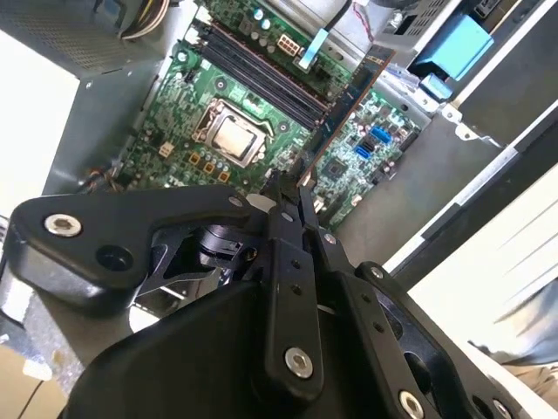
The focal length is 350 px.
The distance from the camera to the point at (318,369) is 6 cm.
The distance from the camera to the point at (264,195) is 15 cm.
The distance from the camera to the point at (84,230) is 7 cm.
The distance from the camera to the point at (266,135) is 36 cm.
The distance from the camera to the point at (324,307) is 9 cm.
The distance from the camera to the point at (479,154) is 26 cm.
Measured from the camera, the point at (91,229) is 7 cm away.
